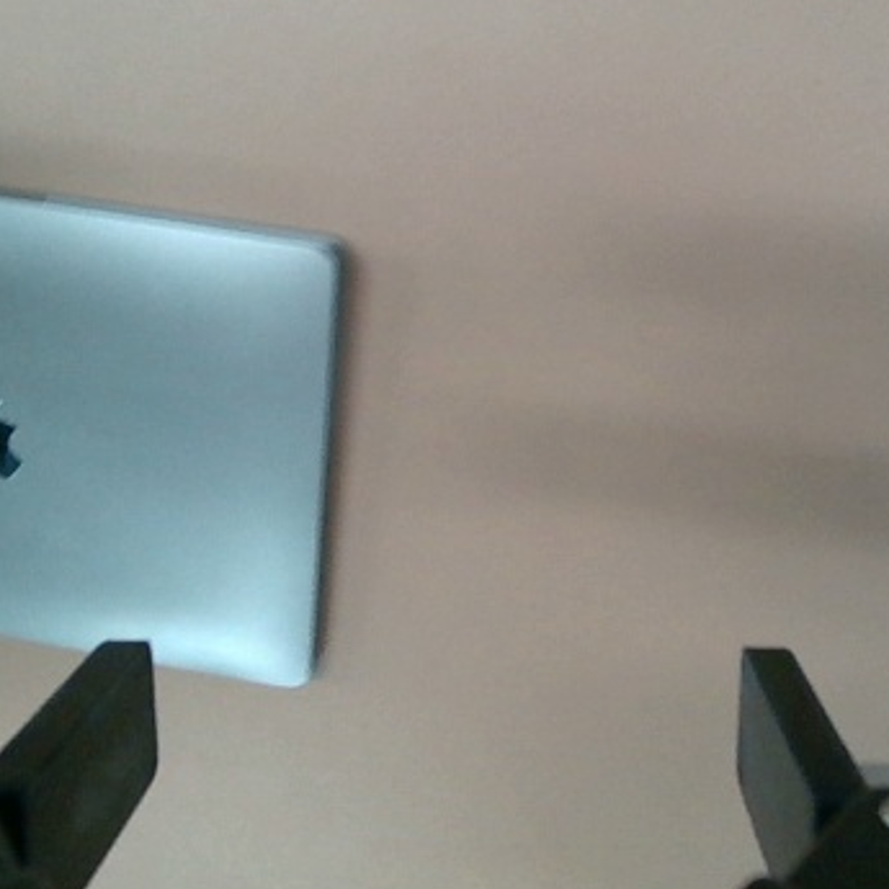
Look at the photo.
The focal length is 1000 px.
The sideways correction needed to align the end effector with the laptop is 0.206 meters to the left.
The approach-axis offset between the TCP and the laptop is 0.267 meters.
